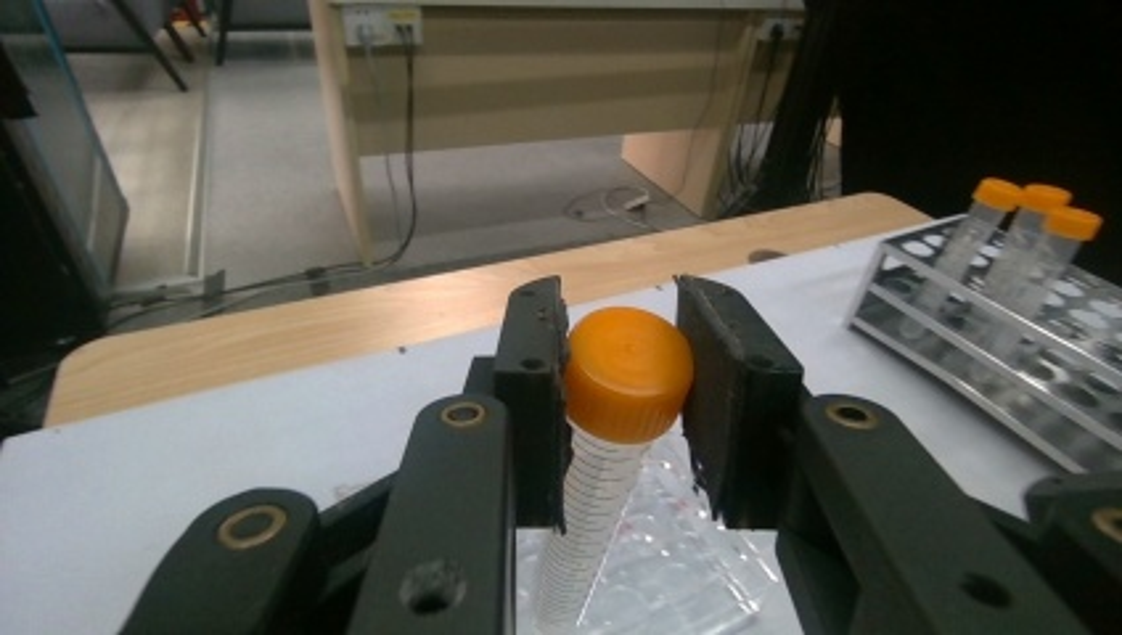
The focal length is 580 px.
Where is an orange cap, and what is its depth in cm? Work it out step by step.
Pixel: (628, 371)
Endpoints: (620, 443), (637, 309)
Apparent size = √((637 - 620)² + (443 - 309)²) = 135 px
Physical size ≈ 2.3 cm
Distance = focal length × physical size / apparent size = 580 × 2.3 / 135 = 9.9 cm
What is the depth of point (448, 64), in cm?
138.5
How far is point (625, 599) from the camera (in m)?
0.240
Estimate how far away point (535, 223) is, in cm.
194.7
